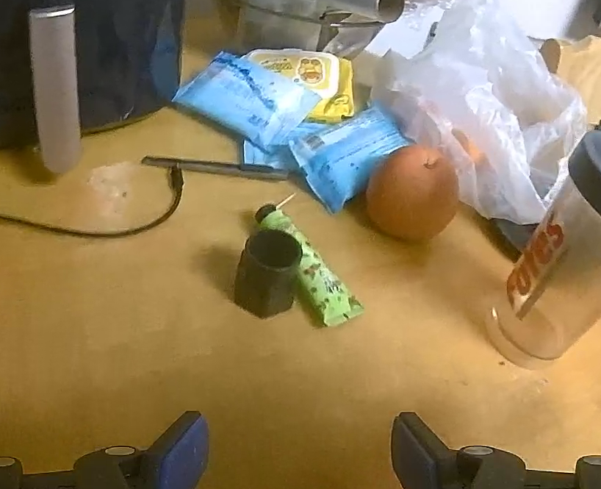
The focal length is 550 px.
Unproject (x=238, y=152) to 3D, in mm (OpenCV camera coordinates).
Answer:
(-57, -85, 497)

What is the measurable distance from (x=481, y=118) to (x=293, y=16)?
21.4 cm

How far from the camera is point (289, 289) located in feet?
1.192

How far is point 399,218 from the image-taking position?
434 millimetres

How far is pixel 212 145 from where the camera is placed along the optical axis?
49.7 centimetres

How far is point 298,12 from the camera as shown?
19.96 inches

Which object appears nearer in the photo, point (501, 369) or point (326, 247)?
point (501, 369)

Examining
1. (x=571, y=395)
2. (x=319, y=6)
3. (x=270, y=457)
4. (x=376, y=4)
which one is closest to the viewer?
(x=270, y=457)

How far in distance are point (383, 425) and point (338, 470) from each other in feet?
0.149

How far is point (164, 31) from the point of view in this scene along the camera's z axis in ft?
1.492

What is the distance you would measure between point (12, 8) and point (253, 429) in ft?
1.139

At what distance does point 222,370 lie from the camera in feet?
1.107

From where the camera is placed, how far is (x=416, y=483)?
11.2 cm

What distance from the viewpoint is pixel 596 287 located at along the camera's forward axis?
0.320 meters

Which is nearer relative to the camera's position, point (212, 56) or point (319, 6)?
point (319, 6)

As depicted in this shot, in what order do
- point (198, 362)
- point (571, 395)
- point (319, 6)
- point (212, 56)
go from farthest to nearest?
1. point (212, 56)
2. point (319, 6)
3. point (571, 395)
4. point (198, 362)

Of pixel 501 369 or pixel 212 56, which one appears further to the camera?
pixel 212 56

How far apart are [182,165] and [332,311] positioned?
0.620 feet

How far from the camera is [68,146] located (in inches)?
15.02

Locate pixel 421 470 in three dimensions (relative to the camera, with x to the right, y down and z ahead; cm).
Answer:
(2.6, 4.9, 10.9)

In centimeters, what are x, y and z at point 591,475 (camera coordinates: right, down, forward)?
(5.3, 4.1, 8.3)

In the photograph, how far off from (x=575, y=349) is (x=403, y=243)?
175mm

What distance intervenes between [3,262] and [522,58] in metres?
0.520
